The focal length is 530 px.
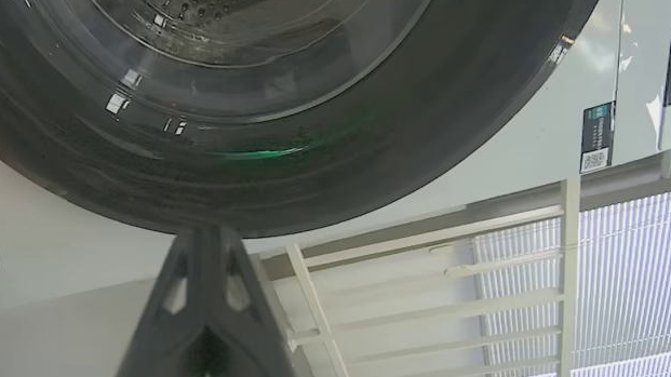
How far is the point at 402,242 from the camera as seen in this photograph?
1897 mm

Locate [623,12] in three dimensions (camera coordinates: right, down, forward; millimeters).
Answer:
(211, -131, 445)

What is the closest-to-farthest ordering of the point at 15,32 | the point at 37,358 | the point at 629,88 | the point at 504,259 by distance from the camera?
the point at 15,32, the point at 629,88, the point at 37,358, the point at 504,259

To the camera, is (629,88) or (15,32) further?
(629,88)

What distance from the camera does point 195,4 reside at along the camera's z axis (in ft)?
1.37

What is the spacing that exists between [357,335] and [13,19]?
1965 millimetres

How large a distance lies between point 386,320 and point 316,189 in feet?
5.75

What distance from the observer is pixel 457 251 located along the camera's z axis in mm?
1928

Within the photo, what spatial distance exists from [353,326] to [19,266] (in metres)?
1.72

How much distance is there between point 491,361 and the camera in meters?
2.29

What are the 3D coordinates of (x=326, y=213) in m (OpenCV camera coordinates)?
(-0.007, 0.022, 0.456)

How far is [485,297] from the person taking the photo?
2.06m

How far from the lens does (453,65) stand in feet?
1.34

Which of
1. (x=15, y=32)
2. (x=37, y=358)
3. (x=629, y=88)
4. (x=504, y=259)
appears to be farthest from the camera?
(x=504, y=259)

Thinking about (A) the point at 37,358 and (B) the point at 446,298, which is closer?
(A) the point at 37,358

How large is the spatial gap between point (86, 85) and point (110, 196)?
9.6 cm

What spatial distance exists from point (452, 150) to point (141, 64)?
0.857ft

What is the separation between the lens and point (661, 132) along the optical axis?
518 mm

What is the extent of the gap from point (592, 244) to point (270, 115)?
1808 mm

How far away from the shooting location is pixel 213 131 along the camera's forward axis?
0.43 m

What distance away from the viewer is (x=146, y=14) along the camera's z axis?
1.357 feet

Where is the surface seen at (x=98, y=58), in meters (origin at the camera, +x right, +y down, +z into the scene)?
(-0.193, -0.109, 0.408)
